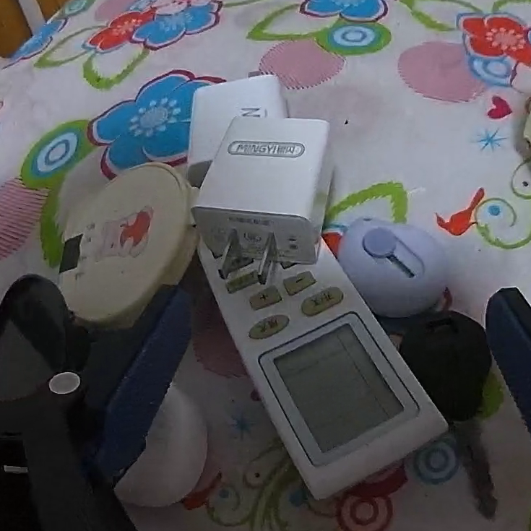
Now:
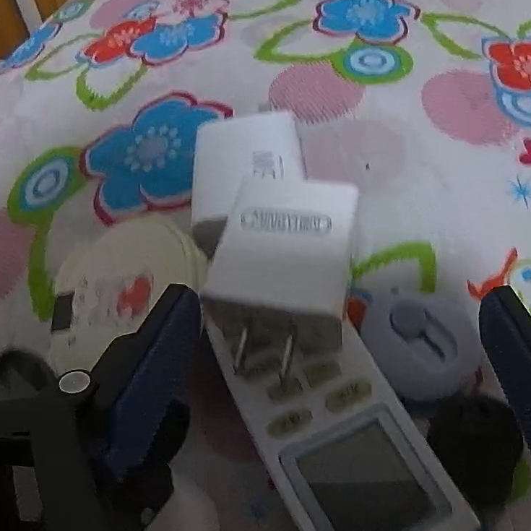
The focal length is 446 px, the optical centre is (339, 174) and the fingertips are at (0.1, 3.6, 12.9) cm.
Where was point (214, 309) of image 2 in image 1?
[204, 228]
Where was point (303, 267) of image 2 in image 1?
[279, 183]
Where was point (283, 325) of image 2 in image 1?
[262, 236]
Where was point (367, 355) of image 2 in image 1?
[341, 271]
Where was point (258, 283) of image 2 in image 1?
[240, 197]
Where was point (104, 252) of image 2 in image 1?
[109, 199]
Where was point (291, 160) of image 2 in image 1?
[275, 112]
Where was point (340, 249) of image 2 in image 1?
[312, 169]
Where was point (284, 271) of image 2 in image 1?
[262, 186]
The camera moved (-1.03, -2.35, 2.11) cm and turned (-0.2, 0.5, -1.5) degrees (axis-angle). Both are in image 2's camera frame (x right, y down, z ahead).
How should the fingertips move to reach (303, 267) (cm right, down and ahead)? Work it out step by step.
Same point in image 1: (279, 183)
Lens distortion: small
Without the rotation = (279, 183) rotated by (0.2, -0.5, 1.5) degrees = (275, 180)
Parallax in y = 180 - 267 = -87 px
Pixels from centre = 180 - 174 = 6 px
Depth = (focal length · move down - pixels from centre · move ahead) / parallax = (446 · (-2.35) - 6 · 2.11) / (-87) = (-1048.1 - 12.66) / (-87) = -1060.76 / (-87) = 12.2 cm
Right of the camera = (x - centre x) · depth / focal length = (303 - 339) · 12.2 / 446 = -1.0 cm
Down from the camera = (y - centre y) · depth / focal length = (267 - 174) · 12.2 / 446 = 2.5 cm
Offset = (right, down, depth) - fingertips = (-1.0, 2.5, 12.2) - (0.1, 3.6, 12.9) = (-1.1, -1.1, -0.7) cm
Would closing now pinch that exact spot? maybe
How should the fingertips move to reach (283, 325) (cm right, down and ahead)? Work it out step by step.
Same point in image 1: (262, 236)
Lens distortion: small
Without the rotation = (262, 236) rotated by (0.2, -0.5, 1.5) degrees = (256, 232)
Parallax in y = 232 - 325 = -93 px
Pixels from centre = 232 - 174 = 58 px
Depth = (focal length · move down - pixels from centre · move ahead) / parallax = (446 · (-2.35) - 58 · 2.11) / (-93) = (-1048.1 - 122.38) / (-93) = -1170.48 / (-93) = 12.6 cm
Right of the camera ≈ -1.6 cm
Down from the camera ≈ 4.5 cm
Offset = (right, down, depth) - fingertips = (-1.6, 4.5, 12.6) - (0.1, 3.6, 12.9) = (-1.7, 0.9, -0.3) cm
Would closing now pinch that exact spot? yes
